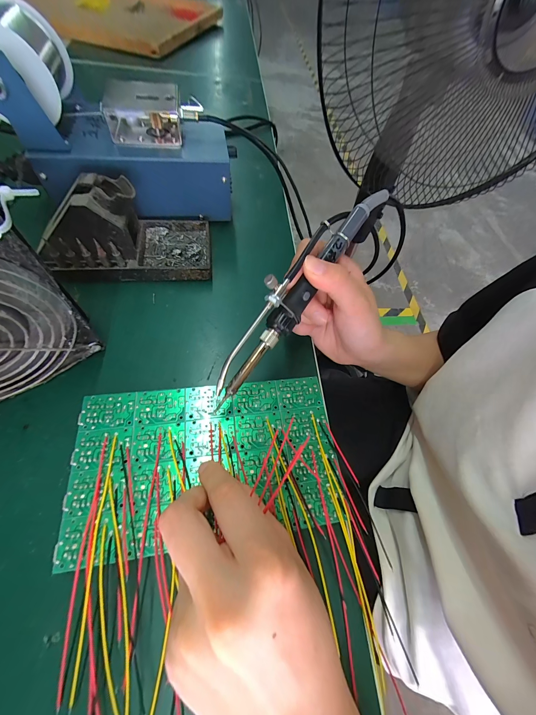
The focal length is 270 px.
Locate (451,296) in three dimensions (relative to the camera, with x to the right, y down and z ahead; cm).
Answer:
(95.7, -31.8, 139.6)

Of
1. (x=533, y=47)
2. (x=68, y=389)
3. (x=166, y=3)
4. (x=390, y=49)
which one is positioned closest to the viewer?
(x=68, y=389)

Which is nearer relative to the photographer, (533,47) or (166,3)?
(533,47)

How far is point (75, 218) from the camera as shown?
21.7cm

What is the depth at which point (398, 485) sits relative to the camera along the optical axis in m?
0.309

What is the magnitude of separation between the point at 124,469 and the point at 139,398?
4.8 cm

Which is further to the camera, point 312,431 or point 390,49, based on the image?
point 390,49

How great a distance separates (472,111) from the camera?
0.366 metres

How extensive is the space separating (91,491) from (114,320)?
14.1cm

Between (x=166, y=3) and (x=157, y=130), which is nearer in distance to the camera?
(x=157, y=130)

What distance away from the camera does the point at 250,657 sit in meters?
0.095

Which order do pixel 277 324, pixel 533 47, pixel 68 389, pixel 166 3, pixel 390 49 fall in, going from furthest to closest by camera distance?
pixel 166 3 > pixel 533 47 > pixel 390 49 > pixel 68 389 > pixel 277 324

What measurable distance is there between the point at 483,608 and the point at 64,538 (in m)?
0.298

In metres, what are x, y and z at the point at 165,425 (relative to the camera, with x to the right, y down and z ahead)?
(-0.072, 0.048, 0.189)

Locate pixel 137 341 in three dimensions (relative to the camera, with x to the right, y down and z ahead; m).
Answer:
(-0.114, -0.014, 0.233)

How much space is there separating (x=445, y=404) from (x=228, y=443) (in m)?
0.216

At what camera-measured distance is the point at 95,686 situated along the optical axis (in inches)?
5.20

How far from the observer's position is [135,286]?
26.3cm

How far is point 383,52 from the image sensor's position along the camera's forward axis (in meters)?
0.248

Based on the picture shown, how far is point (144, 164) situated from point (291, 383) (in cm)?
24.6

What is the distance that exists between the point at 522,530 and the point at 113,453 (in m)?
0.275

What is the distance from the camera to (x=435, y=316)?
129.9 centimetres

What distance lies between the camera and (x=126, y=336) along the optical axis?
0.233 meters
